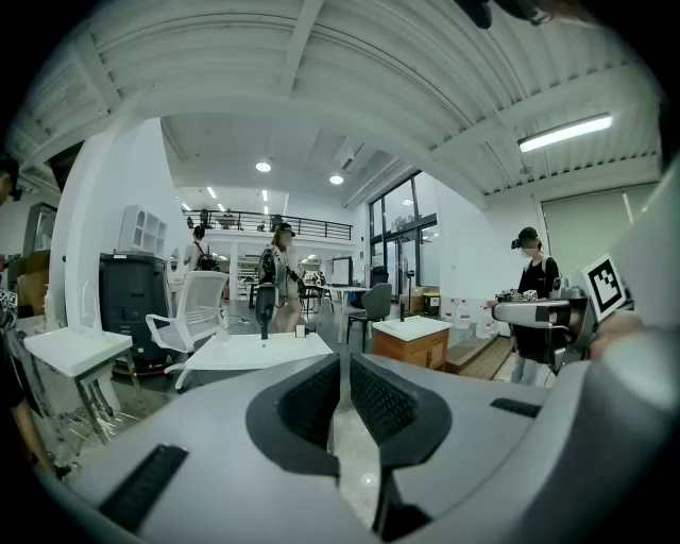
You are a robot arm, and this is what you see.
does the spot at pixel column 217, row 267 exceed 1 m in distance from the camera
Return a boolean.
Answer:
True
What's the z-distance of the spot at pixel column 241, row 147 from the camera? Roughly is fine. Reply in plain English.
Answer:
Roughly 4.2 m from the viewpoint.
what is distance of the spot at pixel column 373, row 250 to the camera
Roughly is fine. Reply in plain English.
Answer:
Depth: 6.5 m.
is the camera less than 9 m away from the spot at pixel column 367, row 151
Return a boolean.
Answer:
True
Find the depth of the spot at pixel column 227, row 159. Roughly is fine. Reply in plain English.
Answer:
The spot at pixel column 227, row 159 sits about 4.6 m away.
Camera-to-spot at pixel column 460, row 293 range? Roughly is fine. Reply in plain English.
Answer:
Roughly 3.1 m from the viewpoint.
Distance of the spot at pixel column 412, row 298 from camera < 2 m? Return a boolean.
Answer:
False
